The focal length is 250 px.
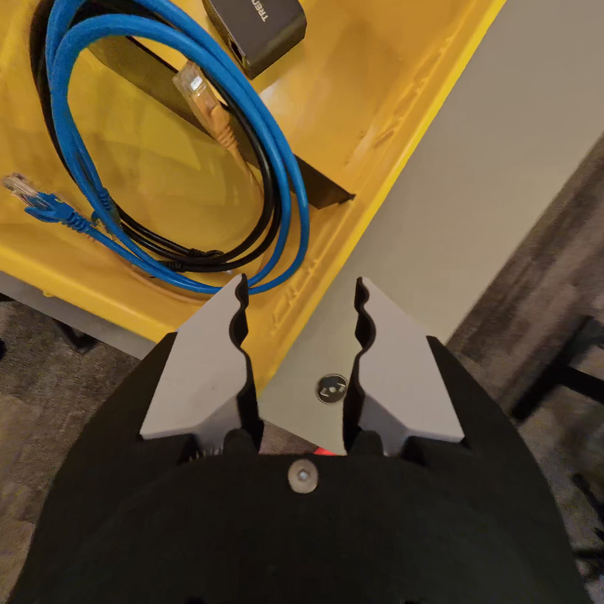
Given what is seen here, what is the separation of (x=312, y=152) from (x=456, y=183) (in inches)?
5.38

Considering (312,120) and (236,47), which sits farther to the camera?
(312,120)

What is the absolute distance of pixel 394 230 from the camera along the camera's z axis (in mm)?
235

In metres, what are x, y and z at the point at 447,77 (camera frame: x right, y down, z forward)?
(0.068, -0.105, 0.119)

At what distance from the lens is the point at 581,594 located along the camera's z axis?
0.131 feet

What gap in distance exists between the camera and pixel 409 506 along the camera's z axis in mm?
46

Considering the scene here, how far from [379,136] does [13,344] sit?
4.128 ft

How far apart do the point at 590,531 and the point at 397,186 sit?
2.457 metres

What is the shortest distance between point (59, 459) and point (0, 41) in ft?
4.443

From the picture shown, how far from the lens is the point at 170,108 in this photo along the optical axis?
18.7 cm

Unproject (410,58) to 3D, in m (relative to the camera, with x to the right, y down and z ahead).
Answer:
(0.083, -0.188, 0.196)

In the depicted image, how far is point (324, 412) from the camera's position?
0.873ft

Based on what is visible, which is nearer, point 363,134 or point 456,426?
point 456,426

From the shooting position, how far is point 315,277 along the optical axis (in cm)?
14.6

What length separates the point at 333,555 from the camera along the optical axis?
40mm

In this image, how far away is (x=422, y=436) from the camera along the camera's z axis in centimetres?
6.1

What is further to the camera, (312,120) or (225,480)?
(312,120)
